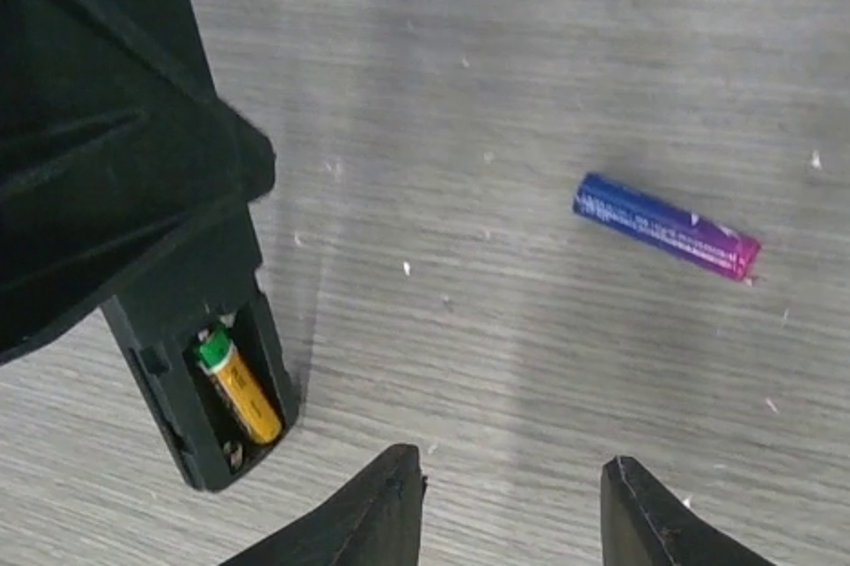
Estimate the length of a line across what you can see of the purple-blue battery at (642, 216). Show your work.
Real span ≈ 4.3 cm
Endpoints: (578, 189), (754, 264)
Span in pixels = √((754 − 578)² + (264 − 189)²) = 191 px
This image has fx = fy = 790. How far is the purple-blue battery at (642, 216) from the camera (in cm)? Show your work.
Depth = focal length × real span ÷ span in pixels = 790 × 4.3 ÷ 191 = 17.8 cm
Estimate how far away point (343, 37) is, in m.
0.204
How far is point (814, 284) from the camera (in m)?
0.178
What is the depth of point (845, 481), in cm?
18.4
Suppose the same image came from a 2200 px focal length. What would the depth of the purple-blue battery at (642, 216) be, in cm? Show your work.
Depth = focal length × real span ÷ span in pixels = 2200 × 4.3 ÷ 191 = 49.5 cm
